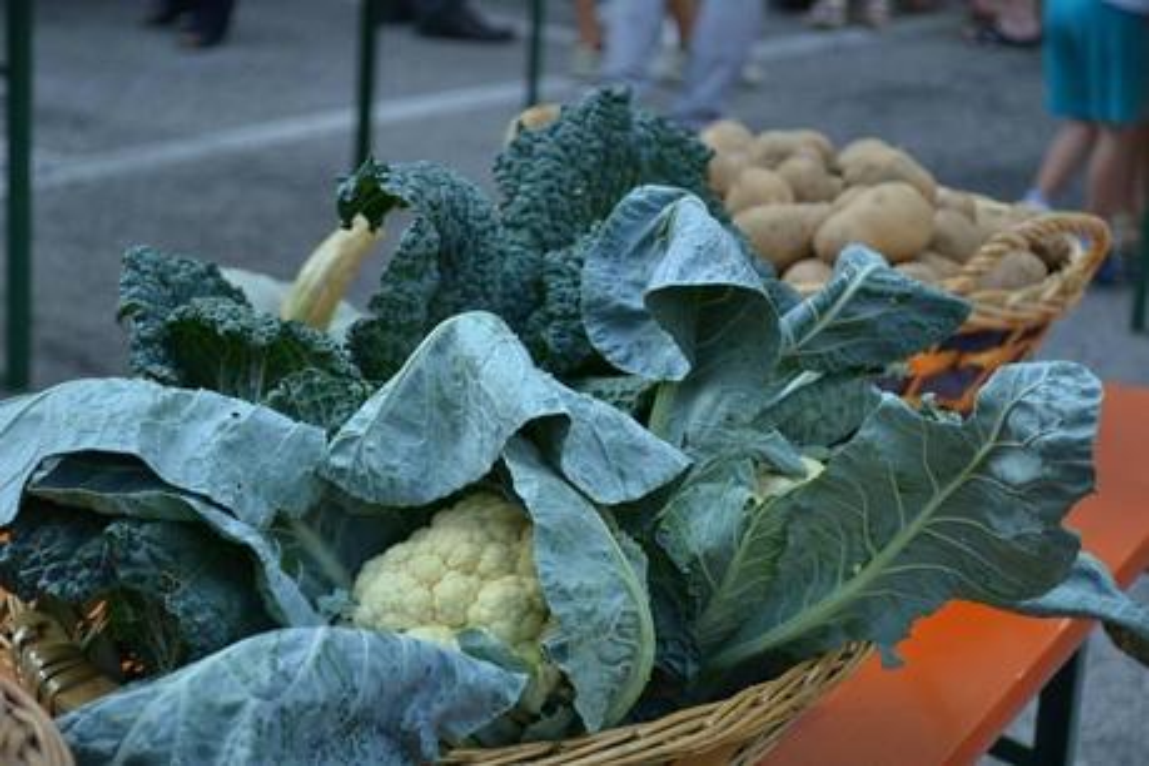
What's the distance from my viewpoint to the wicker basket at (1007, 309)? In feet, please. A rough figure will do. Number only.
9
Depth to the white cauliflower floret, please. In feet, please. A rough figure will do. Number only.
7
